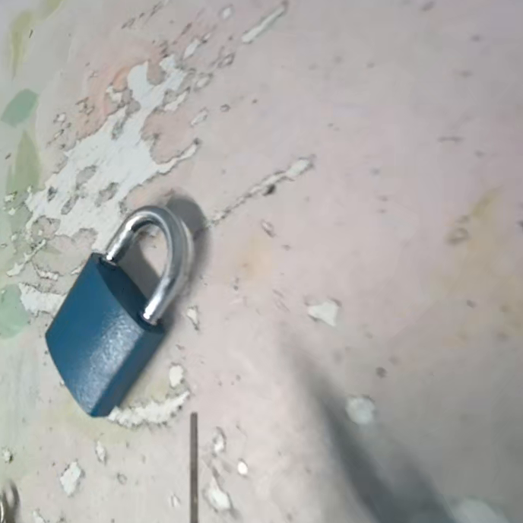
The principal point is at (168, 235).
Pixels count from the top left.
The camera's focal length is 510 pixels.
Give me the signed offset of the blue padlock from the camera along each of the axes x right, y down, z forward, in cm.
(-2.5, 1.9, 15.9)
